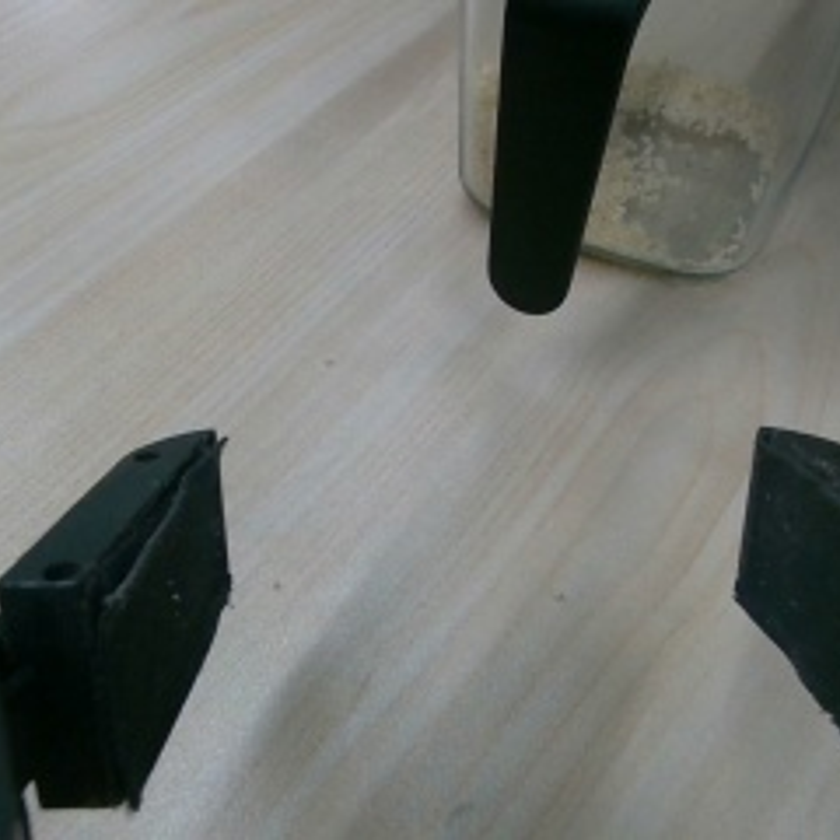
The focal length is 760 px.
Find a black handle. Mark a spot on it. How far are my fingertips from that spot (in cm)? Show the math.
Where the fingertips would meet: pixel (492, 470), depth ≈ 11.4 cm
Black handle: pixel (568, 36), depth ≈ 10.4 cm
Ahead = object depth − fingertip depth = 10.4 − 11.4 = -1.0 cm
Right of the fingertips ≈ 1.0 cm
Down from the fingertips ≈ -6.0 cm
Straight-line distance = √(ahead² + right² + down²) = √((-1.0)² + 1.0² + (-6.0)²) = 6.2 cm
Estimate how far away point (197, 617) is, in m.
0.088
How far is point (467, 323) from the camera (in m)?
0.166
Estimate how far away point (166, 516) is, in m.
0.079
